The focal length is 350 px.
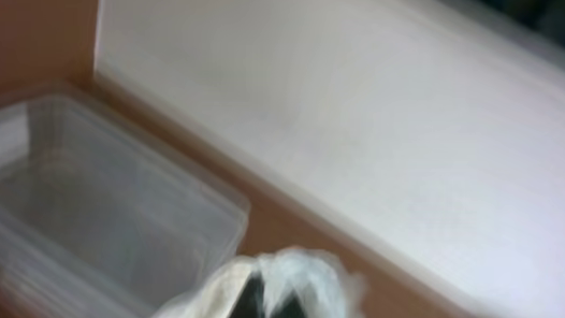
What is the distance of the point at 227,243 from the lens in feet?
1.558

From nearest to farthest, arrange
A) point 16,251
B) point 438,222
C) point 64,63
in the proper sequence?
point 16,251, point 438,222, point 64,63

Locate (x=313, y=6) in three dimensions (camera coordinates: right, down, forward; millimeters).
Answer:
(43, -216, 503)

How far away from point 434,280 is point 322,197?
9.95 inches

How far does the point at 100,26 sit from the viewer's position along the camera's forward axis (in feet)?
2.156

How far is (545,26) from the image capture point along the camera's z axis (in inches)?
18.86

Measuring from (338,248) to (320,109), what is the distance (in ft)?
0.817

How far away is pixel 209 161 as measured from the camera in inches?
25.66

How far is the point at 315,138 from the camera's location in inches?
23.43

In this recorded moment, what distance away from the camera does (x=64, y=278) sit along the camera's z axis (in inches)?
12.83

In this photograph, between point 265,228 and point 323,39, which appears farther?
point 265,228

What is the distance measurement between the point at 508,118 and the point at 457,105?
0.220 feet

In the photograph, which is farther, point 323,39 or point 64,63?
point 64,63

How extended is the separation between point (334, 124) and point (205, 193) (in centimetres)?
24.1

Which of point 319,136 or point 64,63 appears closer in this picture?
point 319,136

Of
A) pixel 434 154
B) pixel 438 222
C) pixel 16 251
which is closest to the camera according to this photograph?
pixel 16 251

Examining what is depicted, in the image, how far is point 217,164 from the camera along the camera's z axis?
2.149 ft

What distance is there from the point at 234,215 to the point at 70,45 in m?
0.465

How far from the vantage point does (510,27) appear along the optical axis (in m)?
0.471

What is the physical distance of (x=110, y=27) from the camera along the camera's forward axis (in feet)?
2.131

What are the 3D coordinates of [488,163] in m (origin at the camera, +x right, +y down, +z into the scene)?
(0.298, 0.007, 0.512)

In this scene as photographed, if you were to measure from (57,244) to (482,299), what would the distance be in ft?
2.217

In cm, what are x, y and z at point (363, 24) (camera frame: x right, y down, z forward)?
(11.2, -18.6, 49.1)
